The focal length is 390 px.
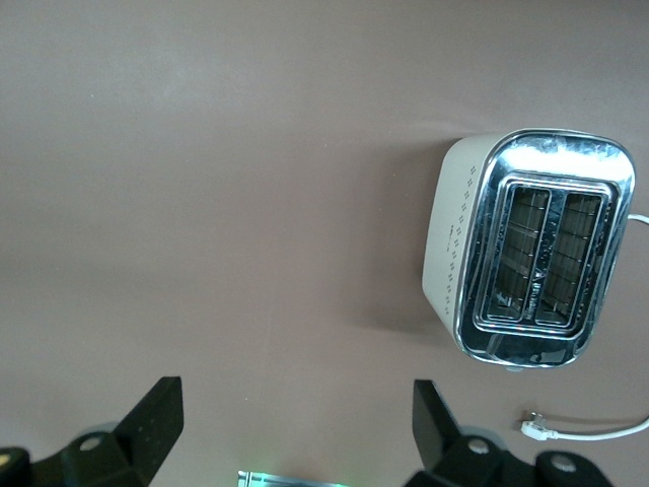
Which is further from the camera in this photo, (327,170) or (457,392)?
(457,392)

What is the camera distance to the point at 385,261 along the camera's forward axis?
22.90 inches

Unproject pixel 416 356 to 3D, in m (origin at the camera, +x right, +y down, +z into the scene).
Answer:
(0.140, 0.175, 0.614)

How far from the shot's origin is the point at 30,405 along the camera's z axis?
0.640 metres

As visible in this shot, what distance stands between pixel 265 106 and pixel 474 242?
332mm

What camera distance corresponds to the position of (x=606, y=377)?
24.38 inches

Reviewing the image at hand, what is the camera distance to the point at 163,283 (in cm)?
59.2

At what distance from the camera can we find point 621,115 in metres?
0.535

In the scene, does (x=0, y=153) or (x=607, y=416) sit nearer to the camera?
(x=0, y=153)

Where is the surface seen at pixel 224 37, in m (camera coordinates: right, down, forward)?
(-0.136, -0.277, 0.519)

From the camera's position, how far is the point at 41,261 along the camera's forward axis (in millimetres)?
585

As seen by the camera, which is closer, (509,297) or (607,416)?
(509,297)

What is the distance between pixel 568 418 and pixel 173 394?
0.706 meters

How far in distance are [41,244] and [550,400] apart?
0.828 meters

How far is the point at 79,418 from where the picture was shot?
645 millimetres

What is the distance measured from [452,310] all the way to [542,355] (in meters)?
0.106

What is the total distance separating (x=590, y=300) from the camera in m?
0.409

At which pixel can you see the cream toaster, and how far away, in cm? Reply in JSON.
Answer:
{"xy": [532, 244], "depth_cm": 41.0}
